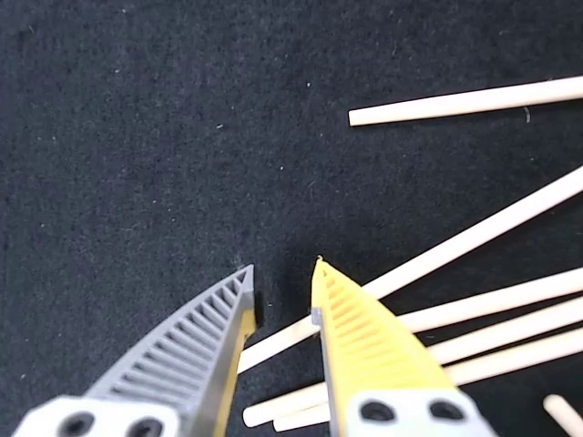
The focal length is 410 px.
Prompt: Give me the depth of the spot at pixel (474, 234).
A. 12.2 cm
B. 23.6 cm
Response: A.

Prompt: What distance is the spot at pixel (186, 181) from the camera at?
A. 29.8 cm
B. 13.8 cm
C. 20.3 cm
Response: B.

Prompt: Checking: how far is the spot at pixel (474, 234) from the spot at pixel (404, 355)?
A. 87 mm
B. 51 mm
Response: B.

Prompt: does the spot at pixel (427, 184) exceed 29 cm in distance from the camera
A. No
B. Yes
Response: A.

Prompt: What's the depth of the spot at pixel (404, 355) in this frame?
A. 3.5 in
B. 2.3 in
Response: A.

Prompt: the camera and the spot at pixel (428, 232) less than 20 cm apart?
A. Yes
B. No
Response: A.

